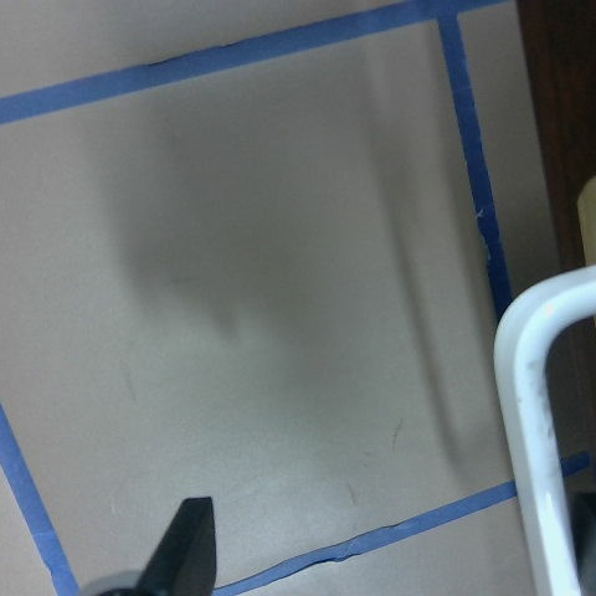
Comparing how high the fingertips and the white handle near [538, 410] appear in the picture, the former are lower.
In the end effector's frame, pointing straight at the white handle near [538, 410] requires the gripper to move up.
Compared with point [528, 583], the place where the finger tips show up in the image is higher.
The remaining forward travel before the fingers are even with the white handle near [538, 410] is 1.1cm.
